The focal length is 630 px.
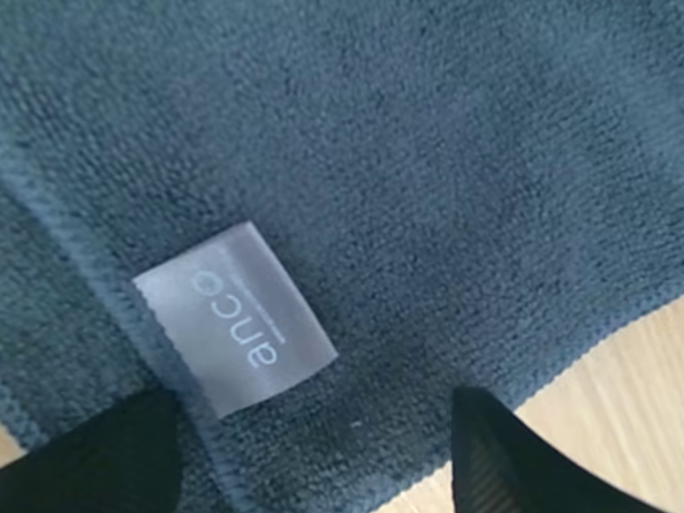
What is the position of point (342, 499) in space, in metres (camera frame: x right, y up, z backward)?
(0.000, -0.040, -0.104)

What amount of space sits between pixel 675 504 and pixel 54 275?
181 millimetres

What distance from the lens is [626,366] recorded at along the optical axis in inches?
6.37

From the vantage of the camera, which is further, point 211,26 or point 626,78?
point 626,78

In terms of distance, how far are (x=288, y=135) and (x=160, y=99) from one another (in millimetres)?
19

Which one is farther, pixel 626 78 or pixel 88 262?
pixel 626 78

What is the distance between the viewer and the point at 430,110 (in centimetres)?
10.3

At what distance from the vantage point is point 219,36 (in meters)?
0.090

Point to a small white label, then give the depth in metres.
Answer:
(236, 316), 0.095 metres

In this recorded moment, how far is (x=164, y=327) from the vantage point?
9.3 cm

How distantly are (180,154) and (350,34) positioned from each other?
3.2 centimetres

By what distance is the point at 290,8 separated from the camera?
0.306 ft

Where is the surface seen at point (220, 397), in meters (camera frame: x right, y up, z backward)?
(-0.018, -0.021, -0.097)

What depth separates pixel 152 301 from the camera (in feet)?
0.300

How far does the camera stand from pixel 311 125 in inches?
3.81

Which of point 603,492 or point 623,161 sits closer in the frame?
point 603,492

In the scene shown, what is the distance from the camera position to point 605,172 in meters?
0.115
